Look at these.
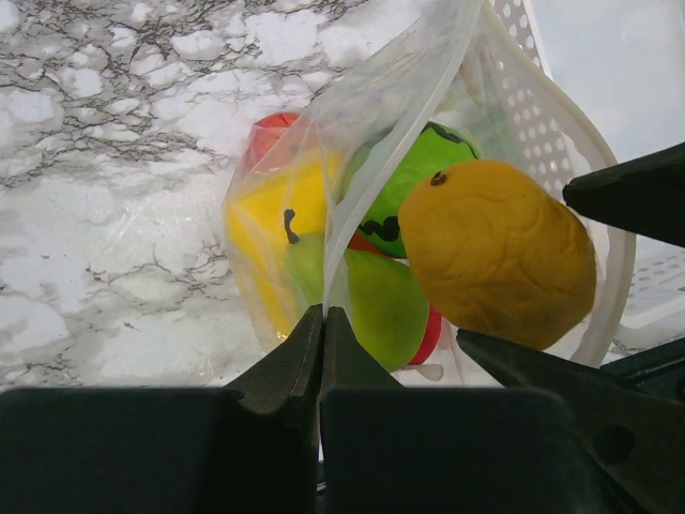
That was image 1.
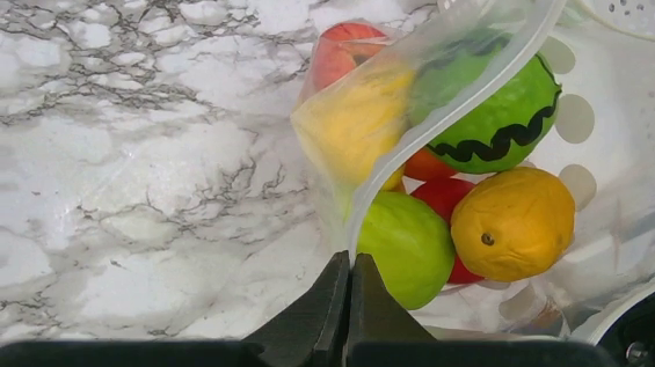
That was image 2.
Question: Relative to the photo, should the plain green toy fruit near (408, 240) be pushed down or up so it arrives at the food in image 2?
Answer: Up

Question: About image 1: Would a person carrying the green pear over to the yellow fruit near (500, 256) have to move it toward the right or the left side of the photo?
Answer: Right

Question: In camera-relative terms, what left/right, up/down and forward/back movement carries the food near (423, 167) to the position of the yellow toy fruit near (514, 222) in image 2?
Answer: 4.1 centimeters right, 3.0 centimeters down, 3.1 centimeters back

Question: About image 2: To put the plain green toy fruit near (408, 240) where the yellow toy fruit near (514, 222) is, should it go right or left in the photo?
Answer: Right

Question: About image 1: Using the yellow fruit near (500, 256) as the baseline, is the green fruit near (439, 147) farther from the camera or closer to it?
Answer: Farther

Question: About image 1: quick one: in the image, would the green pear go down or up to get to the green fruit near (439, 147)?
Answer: Up

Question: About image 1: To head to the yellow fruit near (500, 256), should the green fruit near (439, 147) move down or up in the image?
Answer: Down

